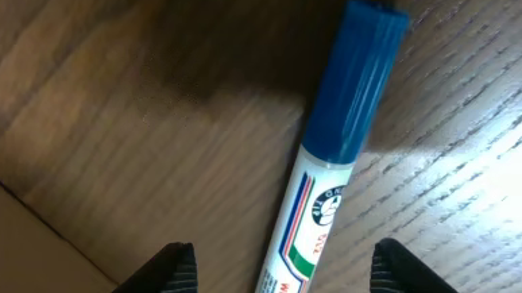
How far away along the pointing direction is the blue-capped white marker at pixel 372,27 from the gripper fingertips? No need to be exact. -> 2cm
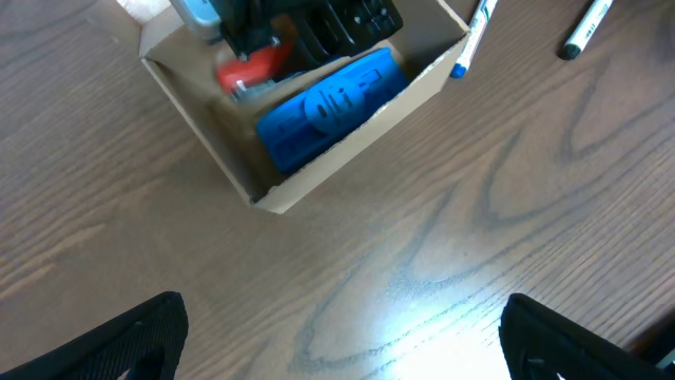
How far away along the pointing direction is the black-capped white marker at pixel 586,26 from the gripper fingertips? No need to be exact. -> 28cm
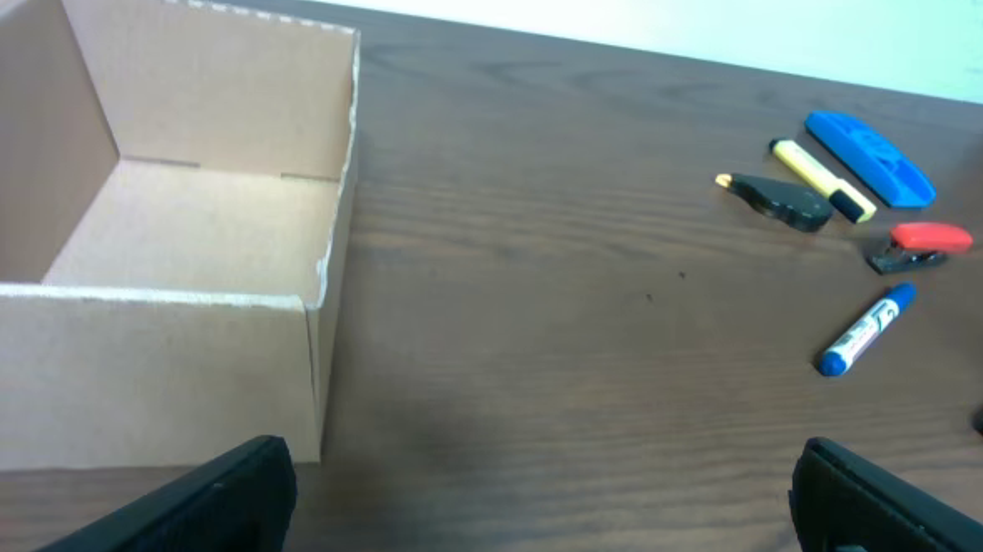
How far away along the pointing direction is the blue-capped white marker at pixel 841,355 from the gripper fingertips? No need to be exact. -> 20cm
